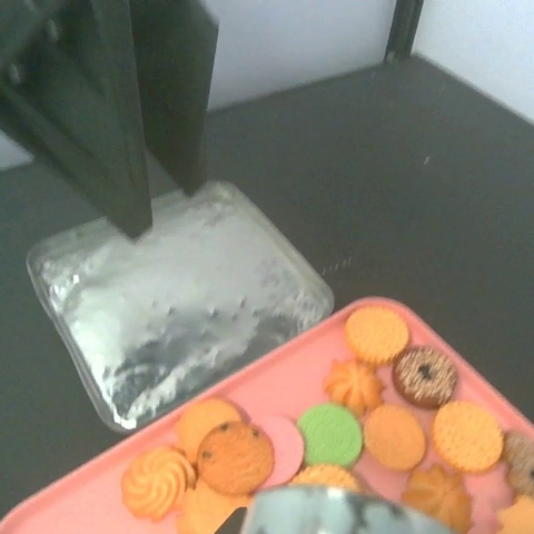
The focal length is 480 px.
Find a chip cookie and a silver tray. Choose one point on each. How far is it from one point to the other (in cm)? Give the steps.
Chip cookie: pixel (236, 450), depth ≈ 27.6 cm
Silver tray: pixel (170, 305), depth ≈ 36.5 cm
Offset in the image plane ≈ 9.9 cm
Depth offset = 36.5 − 27.6 = 8.9 cm
Distance = √(offset in the image plane² + depth offset²) = √(9.9² + 8.9²) = 13.3 cm
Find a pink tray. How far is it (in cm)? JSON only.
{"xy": [76, 506], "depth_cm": 26.8}
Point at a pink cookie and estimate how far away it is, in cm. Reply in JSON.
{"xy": [279, 427], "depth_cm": 29.7}
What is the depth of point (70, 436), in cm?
29.5
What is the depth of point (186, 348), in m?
0.342
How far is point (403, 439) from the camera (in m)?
0.305
